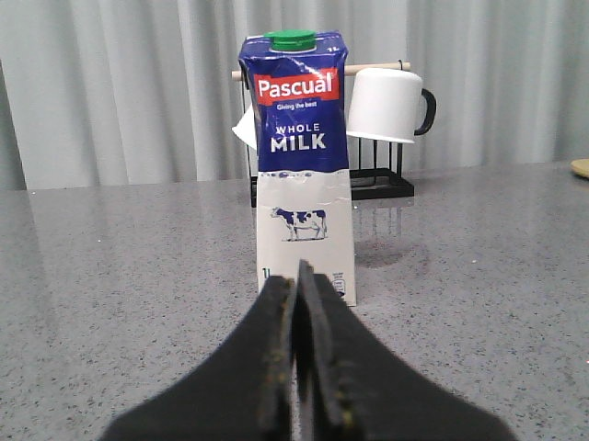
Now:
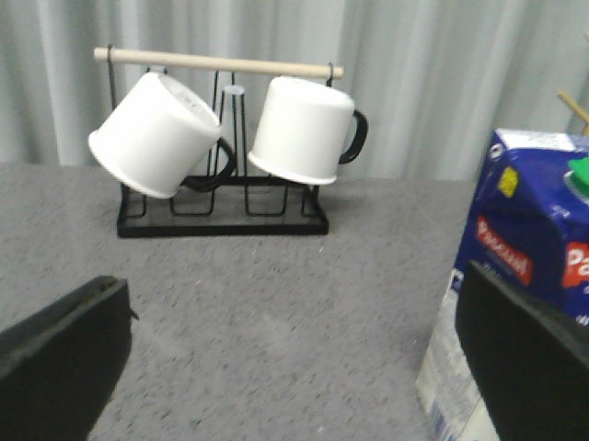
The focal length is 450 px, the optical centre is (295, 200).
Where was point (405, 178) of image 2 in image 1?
[479, 165]
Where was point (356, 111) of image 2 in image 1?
[425, 89]
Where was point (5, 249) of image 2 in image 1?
[177, 216]
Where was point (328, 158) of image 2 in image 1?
[405, 120]
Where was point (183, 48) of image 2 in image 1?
hidden
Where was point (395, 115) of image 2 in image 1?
[460, 109]
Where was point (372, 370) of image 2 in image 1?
[463, 250]
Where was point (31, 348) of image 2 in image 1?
on the gripper
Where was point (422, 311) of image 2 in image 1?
[503, 225]
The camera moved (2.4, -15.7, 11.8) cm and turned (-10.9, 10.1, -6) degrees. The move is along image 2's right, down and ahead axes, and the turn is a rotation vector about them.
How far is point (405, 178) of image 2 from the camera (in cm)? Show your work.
In image 1: (479, 165)
Lens distortion: small
Corrected for the turn = (479, 165) rotated by (10.9, -10.1, 6) degrees = (403, 96)
Disparity in y = 96 - 178 = -82 px
Pixels from centre = 96 - 200 = -104 px
Depth = (focal length * move down - pixels from centre * move ahead) / disparity = (450 * (-15.7) - (-104) * 11.8) / (-82) = (-7065 - (-1227.2)) / (-82) = -5837.8 / (-82) = 71.2 cm
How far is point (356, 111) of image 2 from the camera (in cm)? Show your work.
In image 1: (425, 89)
Lens distortion: small
Corrected for the turn = (425, 89) rotated by (10.9, -10.1, 6) degrees = (363, 10)
Disparity in y = 10 - 111 = -101 px
Pixels from centre = 10 - 200 = -190 px
Depth = (focal length * move down - pixels from centre * move ahead) / disparity = (450 * (-15.7) - (-190) * 11.8) / (-101) = (-7065 - (-2242)) / (-101) = -4823 / (-101) = 47.8 cm
